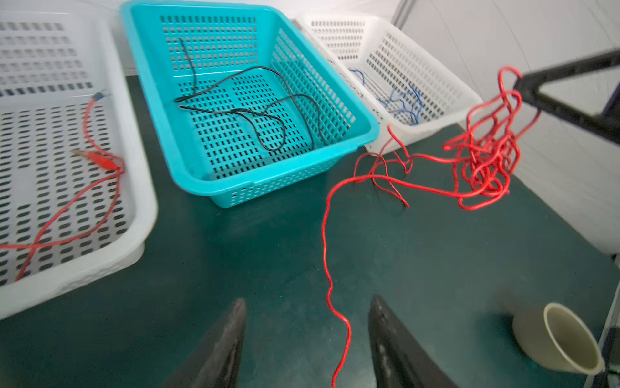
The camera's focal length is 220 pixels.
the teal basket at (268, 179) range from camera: 9 inches
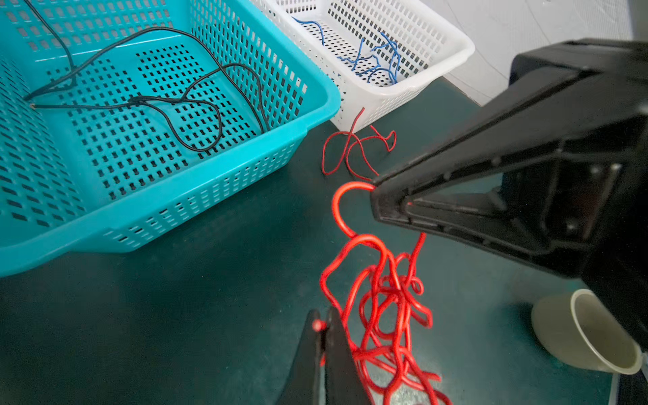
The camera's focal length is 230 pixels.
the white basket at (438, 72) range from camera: 11 inches
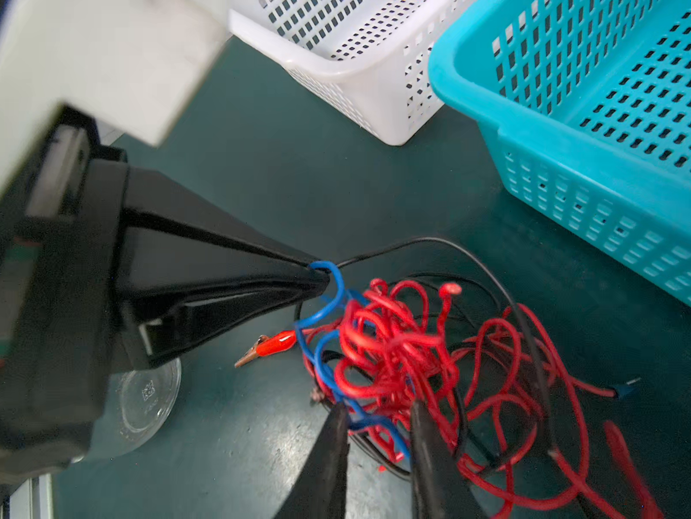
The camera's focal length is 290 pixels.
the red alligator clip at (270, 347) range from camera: 9 inches
